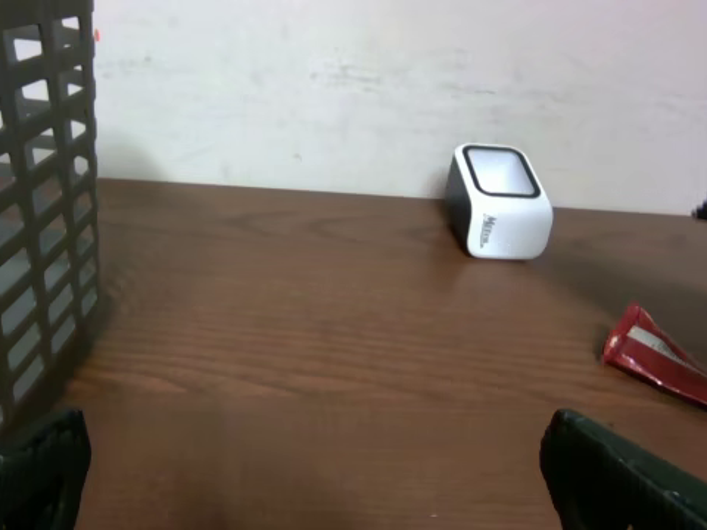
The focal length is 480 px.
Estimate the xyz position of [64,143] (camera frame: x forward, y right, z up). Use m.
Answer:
(0.241, -0.154, 0.065)

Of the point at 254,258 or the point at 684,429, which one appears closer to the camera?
the point at 684,429

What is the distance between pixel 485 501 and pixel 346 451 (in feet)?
0.271

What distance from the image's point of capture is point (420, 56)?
0.548 metres

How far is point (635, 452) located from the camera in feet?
0.257

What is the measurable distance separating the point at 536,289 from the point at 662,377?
13.2cm

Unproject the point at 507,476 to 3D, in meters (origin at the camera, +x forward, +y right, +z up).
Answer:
(0.291, 0.091, -0.126)

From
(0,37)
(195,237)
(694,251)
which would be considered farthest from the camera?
(694,251)

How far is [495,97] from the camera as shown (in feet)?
1.906

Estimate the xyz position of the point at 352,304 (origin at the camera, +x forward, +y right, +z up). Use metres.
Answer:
(0.419, -0.001, -0.034)

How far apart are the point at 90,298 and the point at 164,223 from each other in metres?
0.209

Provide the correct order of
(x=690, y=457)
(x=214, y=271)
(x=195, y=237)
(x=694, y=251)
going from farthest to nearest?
(x=694, y=251)
(x=195, y=237)
(x=214, y=271)
(x=690, y=457)

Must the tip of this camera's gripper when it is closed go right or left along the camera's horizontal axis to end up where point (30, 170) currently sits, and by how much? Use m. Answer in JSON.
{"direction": "left", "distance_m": 0.141}

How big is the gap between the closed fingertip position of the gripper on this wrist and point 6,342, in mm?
192

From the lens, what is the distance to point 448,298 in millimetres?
447

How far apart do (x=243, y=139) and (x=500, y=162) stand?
0.985 ft

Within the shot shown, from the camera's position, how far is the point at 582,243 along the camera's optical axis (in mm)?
580

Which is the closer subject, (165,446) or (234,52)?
(165,446)

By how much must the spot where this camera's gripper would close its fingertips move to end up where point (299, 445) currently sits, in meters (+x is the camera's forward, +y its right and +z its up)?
(0.194, -0.024, -0.076)

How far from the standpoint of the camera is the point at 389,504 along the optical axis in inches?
10.42

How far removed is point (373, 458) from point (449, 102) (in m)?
0.437

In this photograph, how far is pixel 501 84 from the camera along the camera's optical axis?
1.884 ft

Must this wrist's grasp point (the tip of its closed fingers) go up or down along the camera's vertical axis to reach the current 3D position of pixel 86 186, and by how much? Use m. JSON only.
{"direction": "up", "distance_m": 0.082}

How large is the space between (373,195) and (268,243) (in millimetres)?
193

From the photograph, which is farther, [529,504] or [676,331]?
[676,331]

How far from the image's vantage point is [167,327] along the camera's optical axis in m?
0.361

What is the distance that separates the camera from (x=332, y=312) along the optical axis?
15.93 inches
